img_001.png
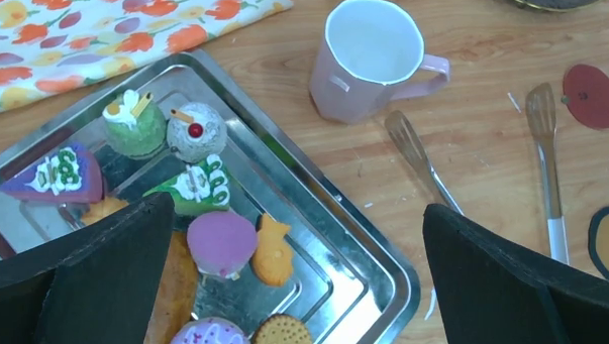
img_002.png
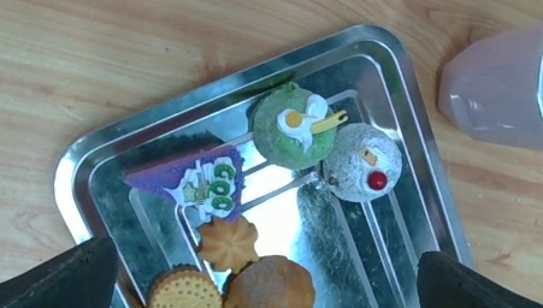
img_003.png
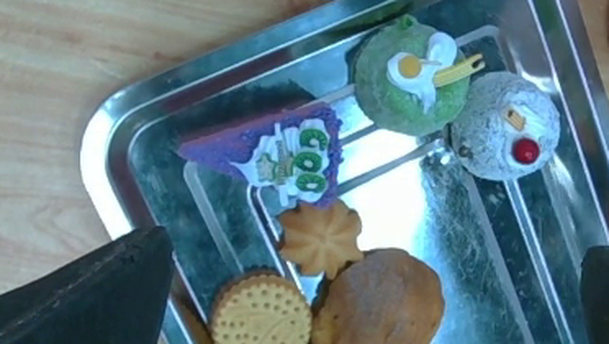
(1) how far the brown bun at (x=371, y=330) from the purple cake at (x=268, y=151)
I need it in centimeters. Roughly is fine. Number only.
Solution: 10
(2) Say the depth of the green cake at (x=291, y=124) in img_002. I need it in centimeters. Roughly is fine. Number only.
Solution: 33
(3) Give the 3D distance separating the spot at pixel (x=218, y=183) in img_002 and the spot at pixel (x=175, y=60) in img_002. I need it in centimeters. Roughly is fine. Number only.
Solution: 9
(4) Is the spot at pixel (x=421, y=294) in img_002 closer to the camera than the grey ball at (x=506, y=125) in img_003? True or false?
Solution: true
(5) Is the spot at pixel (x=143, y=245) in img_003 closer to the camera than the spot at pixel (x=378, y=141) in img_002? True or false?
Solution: true
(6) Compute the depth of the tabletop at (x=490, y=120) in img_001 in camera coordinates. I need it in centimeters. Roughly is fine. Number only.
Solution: 48
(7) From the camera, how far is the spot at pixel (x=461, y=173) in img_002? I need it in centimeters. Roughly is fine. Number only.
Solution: 41
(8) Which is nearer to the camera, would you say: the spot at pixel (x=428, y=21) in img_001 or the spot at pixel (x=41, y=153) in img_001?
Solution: spot at pixel (x=41, y=153) in img_001
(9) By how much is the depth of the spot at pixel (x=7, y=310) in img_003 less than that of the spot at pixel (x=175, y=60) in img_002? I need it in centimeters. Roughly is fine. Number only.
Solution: 24
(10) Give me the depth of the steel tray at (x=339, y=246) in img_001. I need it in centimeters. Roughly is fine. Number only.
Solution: 41
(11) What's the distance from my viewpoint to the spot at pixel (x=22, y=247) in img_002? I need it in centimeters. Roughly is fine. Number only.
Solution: 32
